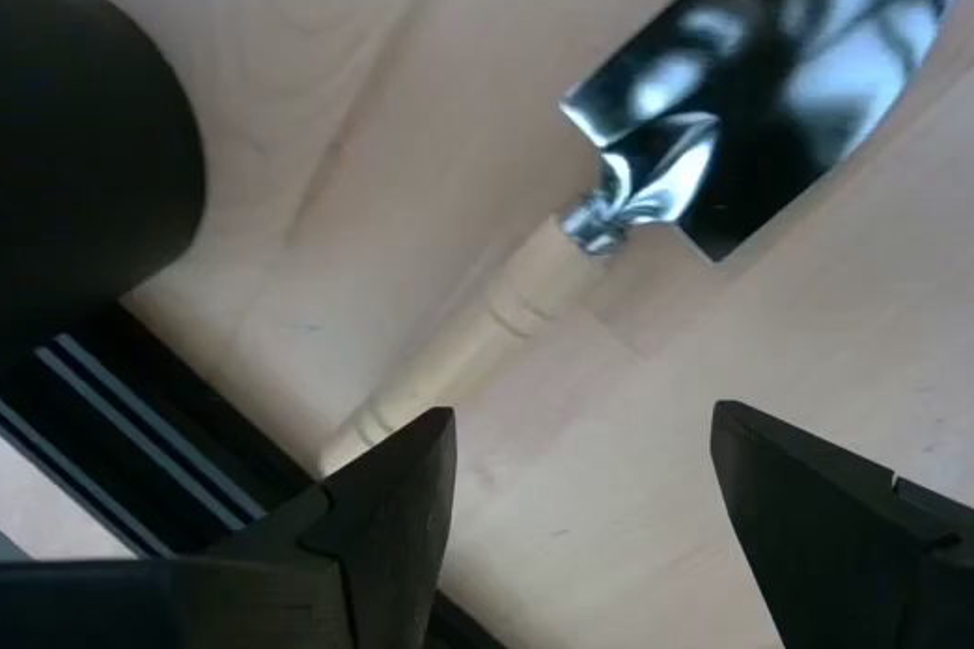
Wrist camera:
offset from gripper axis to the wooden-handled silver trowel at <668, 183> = 0.017 metres right, then 0.041 metres up
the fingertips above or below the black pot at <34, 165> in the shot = below
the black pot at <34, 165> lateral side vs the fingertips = left
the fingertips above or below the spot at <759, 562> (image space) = above
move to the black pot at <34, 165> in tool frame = 0.108 metres left, then 0.044 metres up, then 0.026 metres forward
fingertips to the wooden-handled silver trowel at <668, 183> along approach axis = 0.020 metres
